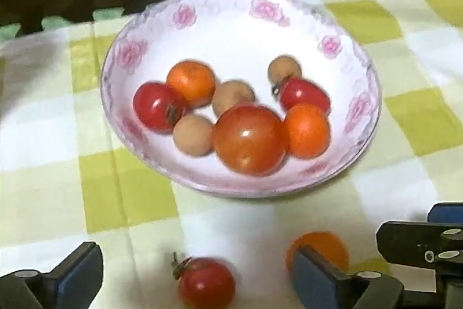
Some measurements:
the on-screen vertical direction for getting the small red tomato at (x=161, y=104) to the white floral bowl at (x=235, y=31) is up
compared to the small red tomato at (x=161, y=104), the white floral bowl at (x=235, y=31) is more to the right in this shot.
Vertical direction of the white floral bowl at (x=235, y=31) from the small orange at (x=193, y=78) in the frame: up
